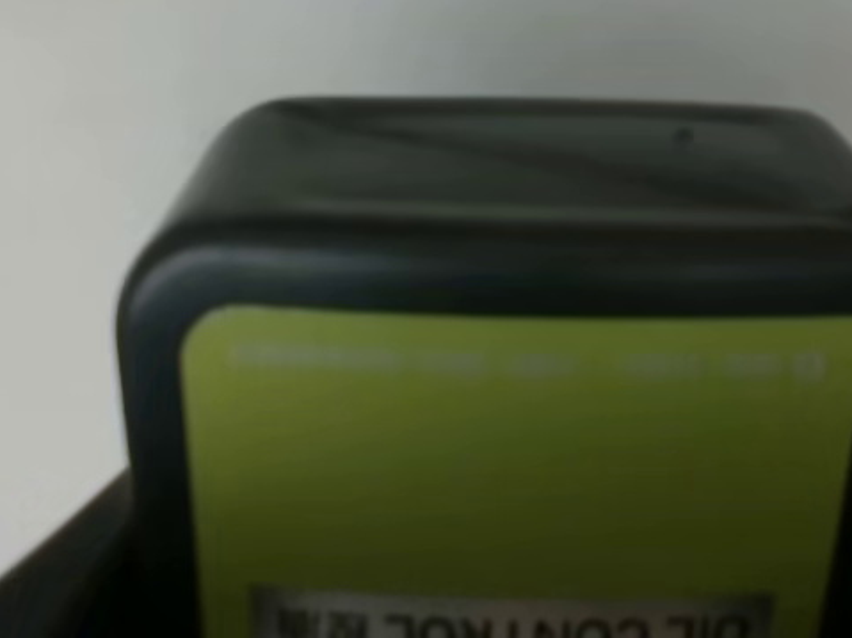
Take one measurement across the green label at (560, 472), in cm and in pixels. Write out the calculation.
Real size ≈ 5.0 cm
Endpoints: (191, 472), (847, 472)
Apparent size = 847 − 191 = 656 px
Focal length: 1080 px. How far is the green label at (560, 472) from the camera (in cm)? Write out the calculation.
Depth = focal length × real size ÷ apparent size = 1080 × 5.0 ÷ 656 = 8.2 cm
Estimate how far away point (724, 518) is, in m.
0.084
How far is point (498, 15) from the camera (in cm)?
17.9
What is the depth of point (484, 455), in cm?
8.2
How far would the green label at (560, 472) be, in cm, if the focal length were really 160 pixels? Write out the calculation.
Depth = focal length × real size ÷ apparent size = 160 × 5.0 ÷ 656 = 1.2 cm
